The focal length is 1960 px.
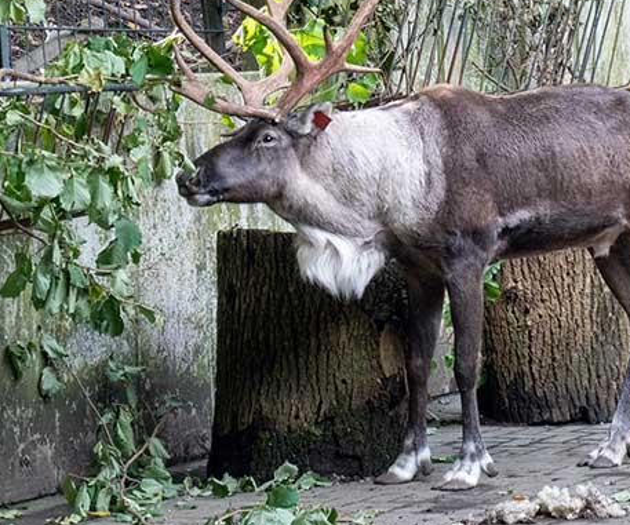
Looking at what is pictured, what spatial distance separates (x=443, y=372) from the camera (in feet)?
37.7

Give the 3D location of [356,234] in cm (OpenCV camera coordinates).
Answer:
(19, -13, 901)

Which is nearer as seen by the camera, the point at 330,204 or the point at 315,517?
the point at 315,517

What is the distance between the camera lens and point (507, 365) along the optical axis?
1058cm

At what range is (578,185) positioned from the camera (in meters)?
9.42

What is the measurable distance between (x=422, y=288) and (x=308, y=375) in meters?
0.69

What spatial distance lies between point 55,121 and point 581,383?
11.7ft

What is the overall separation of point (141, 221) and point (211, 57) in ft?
3.67

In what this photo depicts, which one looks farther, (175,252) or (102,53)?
(175,252)

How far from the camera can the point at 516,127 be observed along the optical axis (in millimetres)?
9357

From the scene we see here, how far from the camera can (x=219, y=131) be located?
10.1 metres

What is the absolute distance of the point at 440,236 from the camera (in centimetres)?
907

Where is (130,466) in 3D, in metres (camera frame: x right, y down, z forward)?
(-0.86, 0.95, 9.10)

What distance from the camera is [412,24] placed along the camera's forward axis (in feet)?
36.0

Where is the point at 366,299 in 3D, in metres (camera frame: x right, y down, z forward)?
(0.24, 0.17, 9.14)

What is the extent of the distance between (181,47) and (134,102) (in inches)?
67.5

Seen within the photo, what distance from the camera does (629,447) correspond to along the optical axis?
9472 millimetres

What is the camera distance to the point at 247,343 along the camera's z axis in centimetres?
908

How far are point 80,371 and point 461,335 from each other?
178cm

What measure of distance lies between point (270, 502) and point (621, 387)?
321 cm
